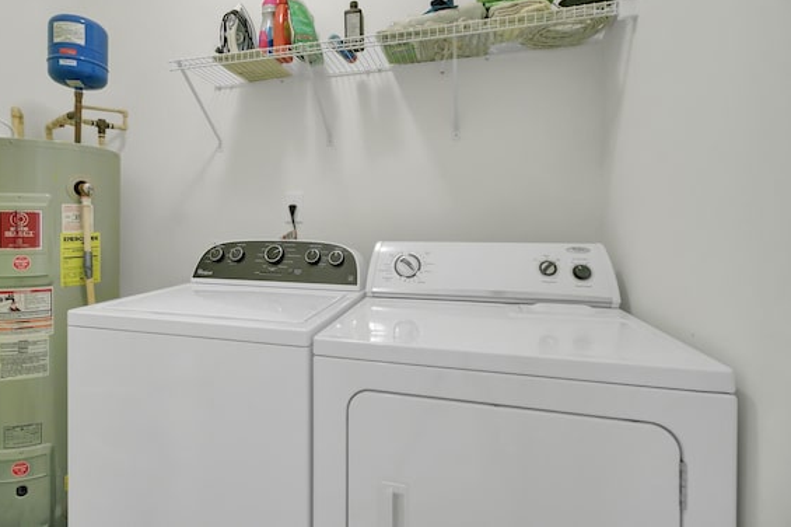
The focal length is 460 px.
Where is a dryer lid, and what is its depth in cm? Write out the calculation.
Pixel: (520, 344)
Edge pixels: (322, 331), (730, 369)
Size in pixels = √((730 - 322)² + (369 - 331)²) = 410 px
Real size ≈ 80.2 cm
Distance from the camera = focal length · real size / size in pixels = 460 · 80.2 / 410 = 90.0 cm
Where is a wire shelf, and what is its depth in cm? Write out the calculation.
Pixel: (406, 46)
Edge pixels: (171, 67), (616, 13)
Size in pixels = √((616 - 171)² + (67 - 13)²) = 448 px
Real size ≈ 139.6 cm
Distance from the camera = focal length · real size / size in pixels = 460 · 139.6 / 448 = 143.3 cm
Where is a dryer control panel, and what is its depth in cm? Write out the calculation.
Pixel: (496, 272)
Edge pixels: (370, 269), (613, 275)
Size in pixels = √((613 - 370)² + (275 - 269)²) = 243 px
Real size ≈ 67.9 cm
Distance from the camera = focal length · real size / size in pixels = 460 · 67.9 / 243 = 128.5 cm
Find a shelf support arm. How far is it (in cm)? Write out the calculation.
Pixel: (454, 94)
Edge pixels: (454, 38), (455, 139)
Size in pixels = √((455 - 454)² + (139 - 38)²) = 101 px
Real size ≈ 33.3 cm
Distance from the camera = focal length · real size / size in pixels = 460 · 33.3 / 101 = 151.7 cm
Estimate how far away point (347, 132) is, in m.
1.668
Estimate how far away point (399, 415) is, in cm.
86.6
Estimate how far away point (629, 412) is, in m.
0.778
